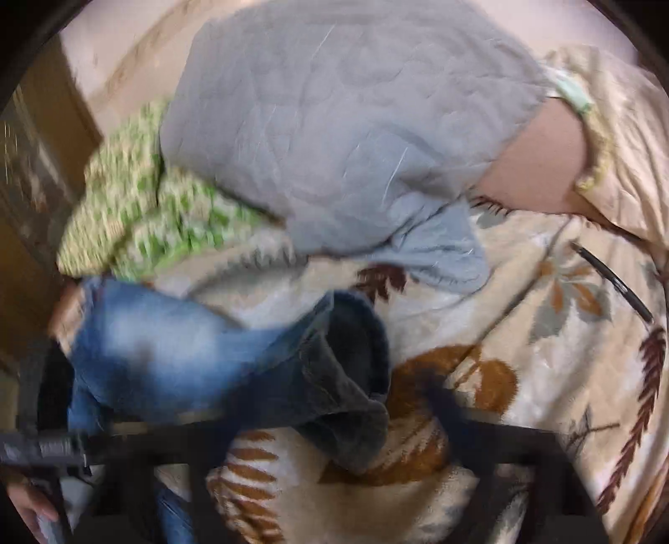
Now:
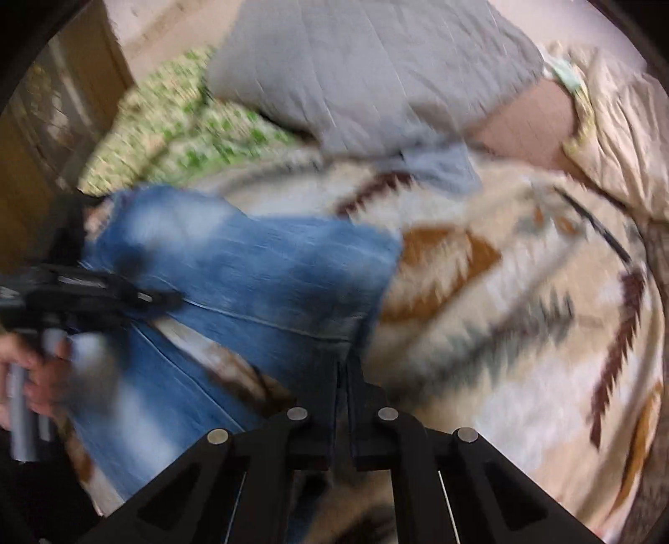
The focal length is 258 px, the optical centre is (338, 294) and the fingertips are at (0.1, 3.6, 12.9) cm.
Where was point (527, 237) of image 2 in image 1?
[546, 336]
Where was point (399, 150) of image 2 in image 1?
[387, 237]
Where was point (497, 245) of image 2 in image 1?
[512, 364]
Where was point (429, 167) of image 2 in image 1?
[425, 254]
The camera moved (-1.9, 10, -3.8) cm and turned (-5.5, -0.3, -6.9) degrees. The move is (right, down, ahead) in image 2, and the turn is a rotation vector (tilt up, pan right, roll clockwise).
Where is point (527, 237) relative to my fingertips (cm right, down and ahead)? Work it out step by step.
Same point in image 1: (546, 336)
Lens distortion: too large to triangulate
Estimated depth ≈ 20.6 cm
Right of the camera ≈ 19.2 cm
Down from the camera ≈ -5.9 cm
From the fingertips = (right, down, depth) - fingertips = (19.2, -5.9, 20.6) - (0.1, 3.6, 12.9) = (19.1, -9.5, 7.7) cm
Would the fingertips close on that exact spot? no
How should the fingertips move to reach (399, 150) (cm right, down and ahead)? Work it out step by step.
Same point in image 1: (387, 237)
Lens distortion: too large to triangulate
Estimated depth ≈ 26.3 cm
Right of the camera ≈ 7.2 cm
Down from the camera ≈ -17.0 cm
From the fingertips = (right, down, depth) - fingertips = (7.2, -17.0, 26.3) - (0.1, 3.6, 12.9) = (7.1, -20.6, 13.4) cm
Would the fingertips close on that exact spot? no
